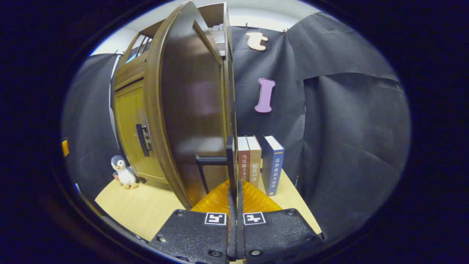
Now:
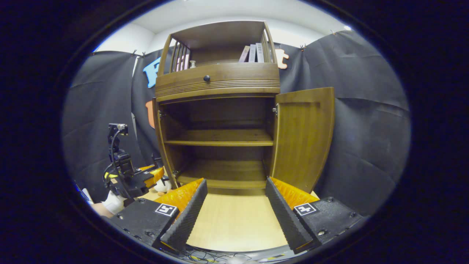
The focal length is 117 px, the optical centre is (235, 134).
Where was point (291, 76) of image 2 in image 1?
[271, 58]
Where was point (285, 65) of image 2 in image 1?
[263, 47]
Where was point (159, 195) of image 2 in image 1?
[125, 189]
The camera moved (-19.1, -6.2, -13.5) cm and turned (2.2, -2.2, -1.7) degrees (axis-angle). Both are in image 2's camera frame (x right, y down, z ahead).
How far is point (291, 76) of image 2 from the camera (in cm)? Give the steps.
In image 1: (271, 58)
Lens distortion: too large to triangulate
Depth ~ 90.7 cm
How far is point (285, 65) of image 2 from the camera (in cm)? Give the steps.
In image 1: (263, 47)
Lens distortion: too large to triangulate
Depth ~ 86.8 cm
